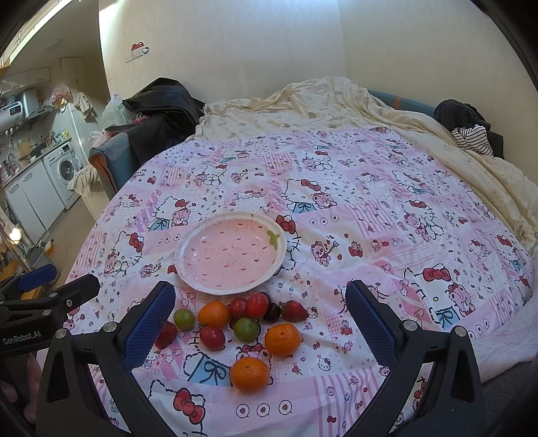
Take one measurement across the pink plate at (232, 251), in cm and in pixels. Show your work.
Real size ≈ 19.6 cm
Opposite edges: (175, 264), (285, 241)
Apparent size = √((285 − 175)² + (264 − 241)²) = 112 px
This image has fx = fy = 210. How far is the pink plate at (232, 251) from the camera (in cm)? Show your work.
Distance = focal length × real size ÷ apparent size = 210 × 19.6 ÷ 112 = 36.8 cm
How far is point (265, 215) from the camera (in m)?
0.428
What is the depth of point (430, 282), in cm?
23.7
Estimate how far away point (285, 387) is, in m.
0.173
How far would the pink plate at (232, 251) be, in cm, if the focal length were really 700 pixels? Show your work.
Distance = focal length × real size ÷ apparent size = 700 × 19.6 ÷ 112 = 122.5 cm
